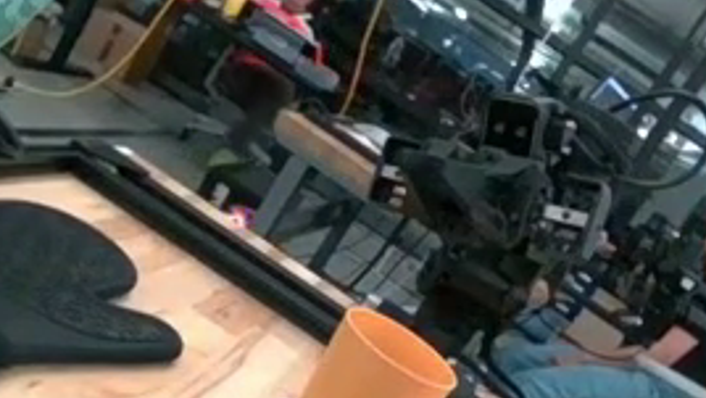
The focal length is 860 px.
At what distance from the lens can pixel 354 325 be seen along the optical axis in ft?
1.644

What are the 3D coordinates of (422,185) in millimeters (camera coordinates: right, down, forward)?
(48, -8, 591)

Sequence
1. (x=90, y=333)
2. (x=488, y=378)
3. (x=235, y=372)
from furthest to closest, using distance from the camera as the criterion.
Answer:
(x=488, y=378), (x=235, y=372), (x=90, y=333)

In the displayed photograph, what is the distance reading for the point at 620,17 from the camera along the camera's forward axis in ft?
14.835

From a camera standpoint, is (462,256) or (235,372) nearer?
(235,372)

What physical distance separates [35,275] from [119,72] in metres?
4.245

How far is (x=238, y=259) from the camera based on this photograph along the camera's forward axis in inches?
32.79

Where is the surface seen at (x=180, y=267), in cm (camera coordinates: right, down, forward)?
(-15.2, 6.2, 76.0)

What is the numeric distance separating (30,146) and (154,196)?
0.507 ft

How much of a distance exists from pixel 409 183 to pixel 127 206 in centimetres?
34.7

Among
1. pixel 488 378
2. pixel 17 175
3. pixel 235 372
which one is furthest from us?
pixel 488 378

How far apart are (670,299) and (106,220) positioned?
1942mm

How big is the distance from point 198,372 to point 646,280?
215.4 centimetres

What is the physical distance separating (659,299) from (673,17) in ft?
8.423

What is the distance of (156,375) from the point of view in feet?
1.779

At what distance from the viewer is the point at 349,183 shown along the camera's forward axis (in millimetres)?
2316

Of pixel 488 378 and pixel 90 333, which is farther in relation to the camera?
pixel 488 378

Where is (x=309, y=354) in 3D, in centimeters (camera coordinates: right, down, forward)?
(-3.8, 13.7, 73.9)

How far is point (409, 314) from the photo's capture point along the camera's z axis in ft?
2.561

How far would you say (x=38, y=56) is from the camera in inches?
186.26

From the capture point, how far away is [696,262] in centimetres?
244.1

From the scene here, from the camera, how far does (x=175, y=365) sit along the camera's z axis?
1.882 feet

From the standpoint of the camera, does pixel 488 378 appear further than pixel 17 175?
Yes
